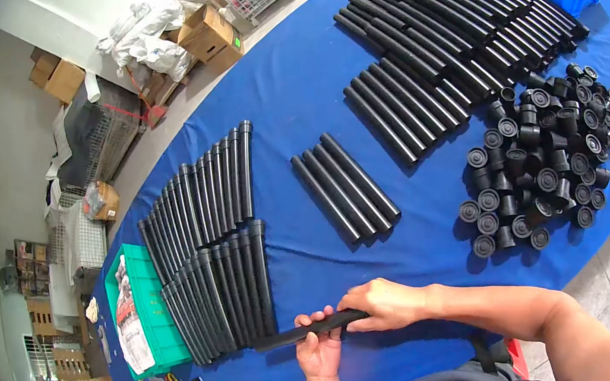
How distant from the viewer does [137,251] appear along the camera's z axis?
0.694 meters

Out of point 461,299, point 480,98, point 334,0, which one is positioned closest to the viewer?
point 461,299

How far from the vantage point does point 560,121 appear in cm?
25.0

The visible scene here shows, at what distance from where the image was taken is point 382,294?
34.3cm

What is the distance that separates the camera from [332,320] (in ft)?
1.326

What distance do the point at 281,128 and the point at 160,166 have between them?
562 millimetres

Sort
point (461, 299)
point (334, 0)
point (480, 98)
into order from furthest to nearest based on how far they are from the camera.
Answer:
point (334, 0) > point (480, 98) > point (461, 299)

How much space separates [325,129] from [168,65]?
6.585ft

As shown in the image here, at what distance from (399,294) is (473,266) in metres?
0.135

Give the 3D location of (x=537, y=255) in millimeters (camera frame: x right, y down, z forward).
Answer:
(354, 99, 280)

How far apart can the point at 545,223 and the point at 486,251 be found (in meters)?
0.108

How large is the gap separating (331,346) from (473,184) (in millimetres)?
374

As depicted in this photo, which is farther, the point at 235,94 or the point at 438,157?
the point at 235,94

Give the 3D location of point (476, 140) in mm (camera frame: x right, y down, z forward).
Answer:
(295, -92, 383)

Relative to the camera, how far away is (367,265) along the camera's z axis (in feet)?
1.437

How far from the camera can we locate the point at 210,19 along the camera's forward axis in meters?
1.551

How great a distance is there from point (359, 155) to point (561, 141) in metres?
0.362

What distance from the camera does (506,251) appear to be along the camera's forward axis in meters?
0.312

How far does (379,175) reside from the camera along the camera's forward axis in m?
0.455

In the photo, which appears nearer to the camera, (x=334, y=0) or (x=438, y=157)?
(x=438, y=157)

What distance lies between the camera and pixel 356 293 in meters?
0.365

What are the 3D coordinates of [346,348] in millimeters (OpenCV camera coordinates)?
(67, 286, 413)
